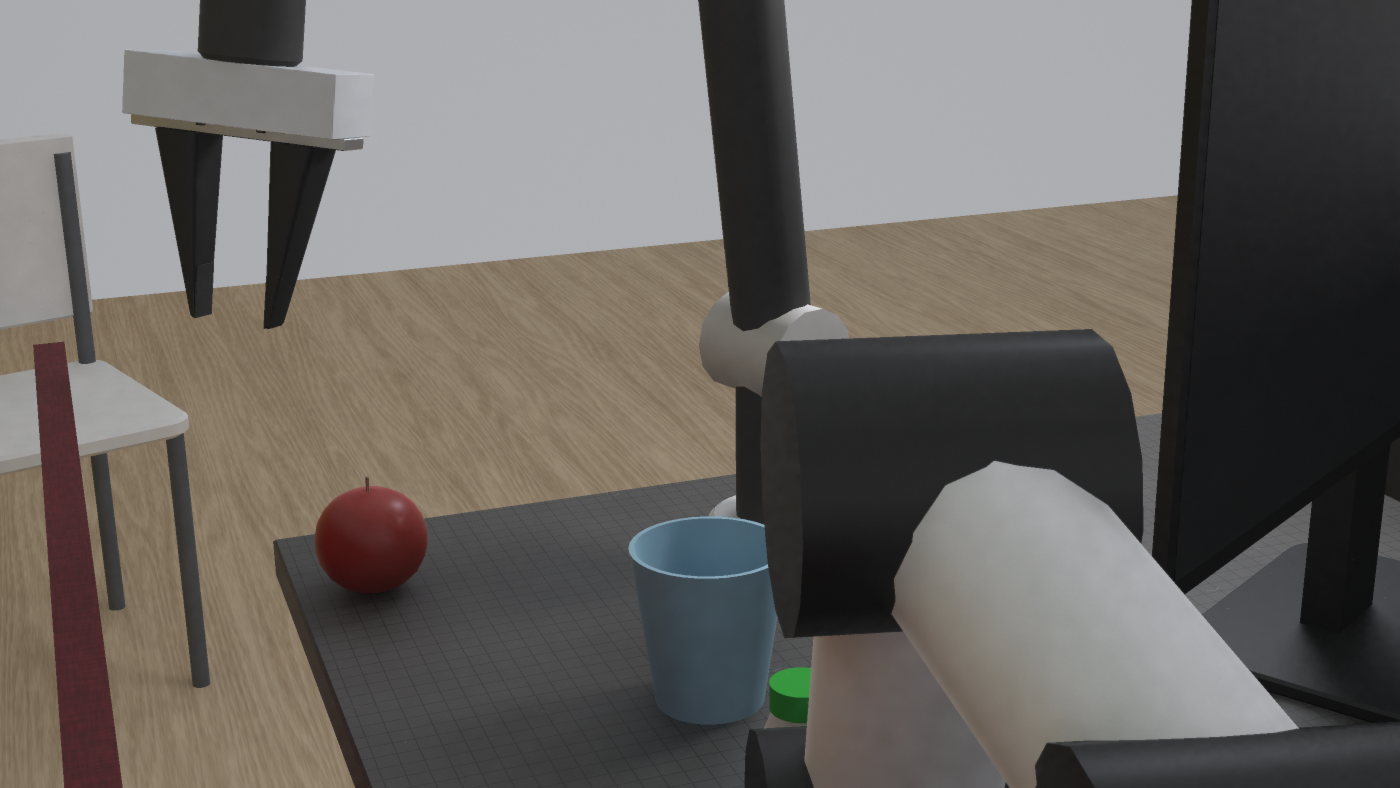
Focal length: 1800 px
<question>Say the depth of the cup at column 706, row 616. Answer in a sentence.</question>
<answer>In this image, the depth of the cup at column 706, row 616 is roughly 99.1 cm.</answer>
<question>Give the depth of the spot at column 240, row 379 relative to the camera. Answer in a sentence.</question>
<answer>The z-distance from the camera to the spot at column 240, row 379 is 451.0 cm.</answer>
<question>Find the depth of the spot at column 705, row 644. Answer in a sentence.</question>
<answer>The image puts the spot at column 705, row 644 at a depth of 99.9 cm.</answer>
